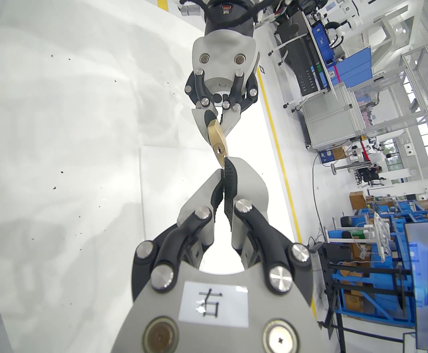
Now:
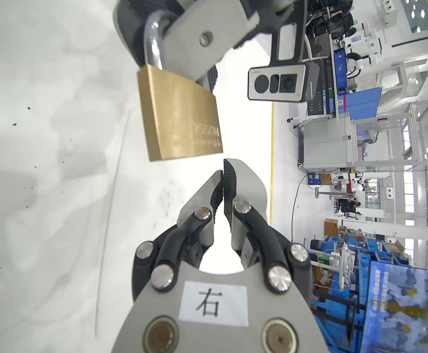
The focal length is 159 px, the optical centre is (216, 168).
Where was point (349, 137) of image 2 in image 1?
[350, 105]
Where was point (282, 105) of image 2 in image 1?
[275, 94]
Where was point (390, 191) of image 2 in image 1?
[409, 148]
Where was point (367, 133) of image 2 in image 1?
[368, 97]
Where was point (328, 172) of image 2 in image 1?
[339, 146]
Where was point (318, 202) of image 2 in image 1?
[338, 178]
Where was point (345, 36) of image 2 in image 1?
[318, 8]
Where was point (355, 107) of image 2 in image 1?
[348, 74]
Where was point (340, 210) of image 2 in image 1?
[363, 180]
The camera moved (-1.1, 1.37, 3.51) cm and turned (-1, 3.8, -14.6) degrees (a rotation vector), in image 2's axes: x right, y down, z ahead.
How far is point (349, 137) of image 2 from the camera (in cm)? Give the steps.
In image 1: (350, 105)
Lens distortion: too large to triangulate
Estimated depth ≈ 255.8 cm
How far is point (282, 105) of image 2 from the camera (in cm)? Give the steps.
In image 1: (275, 94)
Lens distortion: small
With the camera's turn undone = (275, 94) rotated by (1, -3.8, 14.6) degrees = (280, 108)
Parallax in y = 108 − 105 = 3 px, too small to triangulate
Estimated depth ≈ 261.9 cm
